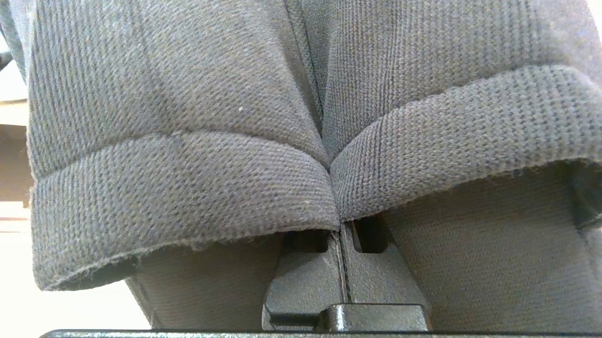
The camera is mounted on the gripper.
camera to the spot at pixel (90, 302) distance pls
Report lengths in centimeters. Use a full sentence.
From the lens, the spot at pixel (90, 302) is about 81 centimeters away.
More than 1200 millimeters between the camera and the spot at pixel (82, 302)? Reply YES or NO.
NO
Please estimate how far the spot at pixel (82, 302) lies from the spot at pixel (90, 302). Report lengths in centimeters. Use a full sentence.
The 3D distance between the spot at pixel (82, 302) and the spot at pixel (90, 302) comes to 2 centimeters.
